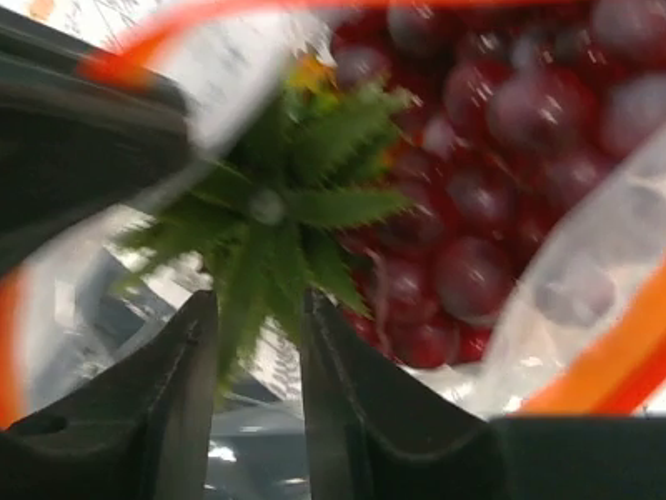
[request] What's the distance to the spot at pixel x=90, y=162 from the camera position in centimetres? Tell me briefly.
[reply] I'd say 10.5 cm.
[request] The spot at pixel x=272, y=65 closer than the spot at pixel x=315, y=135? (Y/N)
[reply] Y.
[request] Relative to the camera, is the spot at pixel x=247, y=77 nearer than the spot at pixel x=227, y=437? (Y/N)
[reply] Y.
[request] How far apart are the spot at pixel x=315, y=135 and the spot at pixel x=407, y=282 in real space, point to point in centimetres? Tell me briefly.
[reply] It comes to 4.4 cm.
